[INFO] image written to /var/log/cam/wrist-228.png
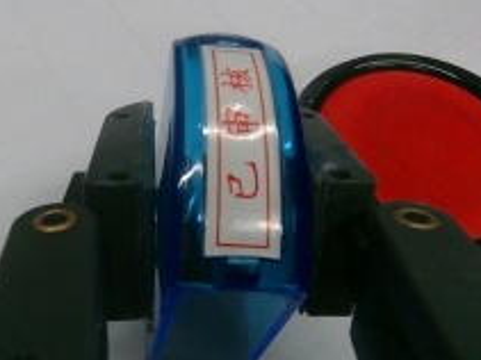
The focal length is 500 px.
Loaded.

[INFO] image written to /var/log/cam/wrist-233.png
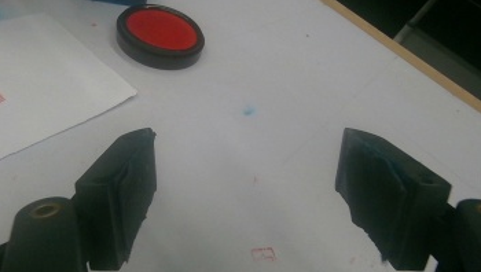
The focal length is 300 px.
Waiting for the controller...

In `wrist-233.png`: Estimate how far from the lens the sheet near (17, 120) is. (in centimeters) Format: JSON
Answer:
{"value_cm": 15.6}
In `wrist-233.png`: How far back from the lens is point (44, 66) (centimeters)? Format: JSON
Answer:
{"value_cm": 18.5}
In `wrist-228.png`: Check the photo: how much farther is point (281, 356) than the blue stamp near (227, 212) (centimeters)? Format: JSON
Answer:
{"value_cm": 4.5}
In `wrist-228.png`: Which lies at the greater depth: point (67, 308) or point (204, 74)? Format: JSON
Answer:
{"value": "point (204, 74)"}
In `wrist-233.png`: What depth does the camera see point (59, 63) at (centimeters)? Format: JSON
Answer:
{"value_cm": 19.1}
